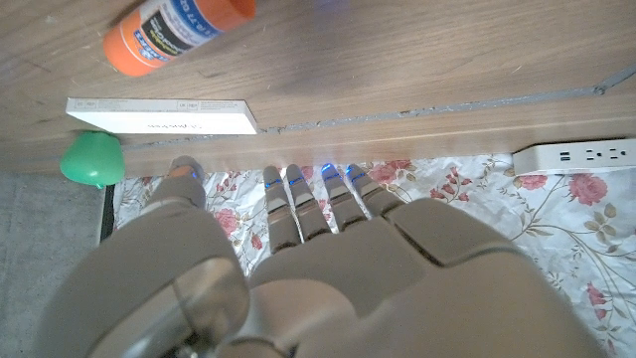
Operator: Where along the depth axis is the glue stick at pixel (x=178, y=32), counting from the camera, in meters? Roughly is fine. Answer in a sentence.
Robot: The distance from the camera to the glue stick at pixel (x=178, y=32) is 0.11 meters.
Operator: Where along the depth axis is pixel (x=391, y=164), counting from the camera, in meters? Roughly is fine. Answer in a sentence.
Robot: The distance from the camera to pixel (x=391, y=164) is 0.52 meters.
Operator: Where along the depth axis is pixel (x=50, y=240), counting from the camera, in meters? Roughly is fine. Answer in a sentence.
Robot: The distance from the camera to pixel (x=50, y=240) is 0.72 meters.
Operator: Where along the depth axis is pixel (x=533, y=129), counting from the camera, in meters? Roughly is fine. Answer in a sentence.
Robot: The distance from the camera to pixel (x=533, y=129) is 0.33 meters.
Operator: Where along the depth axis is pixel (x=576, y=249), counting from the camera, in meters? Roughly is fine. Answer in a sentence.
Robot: The distance from the camera to pixel (x=576, y=249) is 0.41 meters.
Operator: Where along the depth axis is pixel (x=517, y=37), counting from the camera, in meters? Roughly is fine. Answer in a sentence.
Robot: The distance from the camera to pixel (x=517, y=37) is 0.16 meters.
